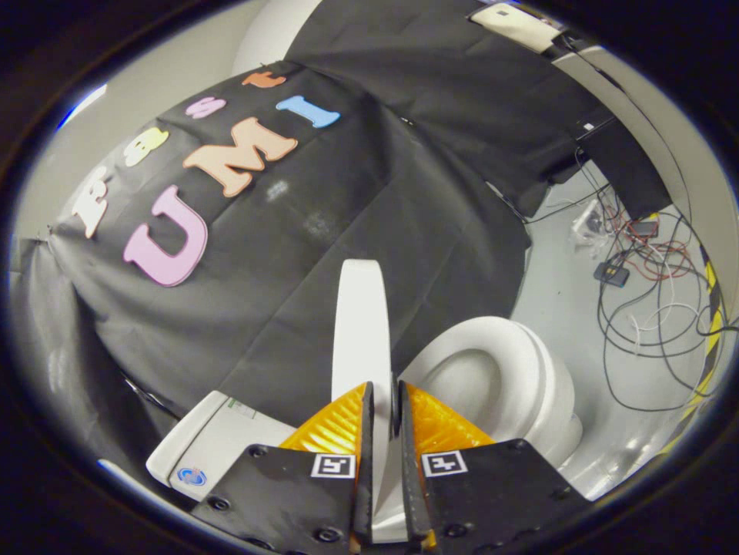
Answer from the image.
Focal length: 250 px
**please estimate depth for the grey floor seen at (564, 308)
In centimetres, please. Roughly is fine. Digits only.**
52

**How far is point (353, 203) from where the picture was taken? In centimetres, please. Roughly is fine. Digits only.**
78

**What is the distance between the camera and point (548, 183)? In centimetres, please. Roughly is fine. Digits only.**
93

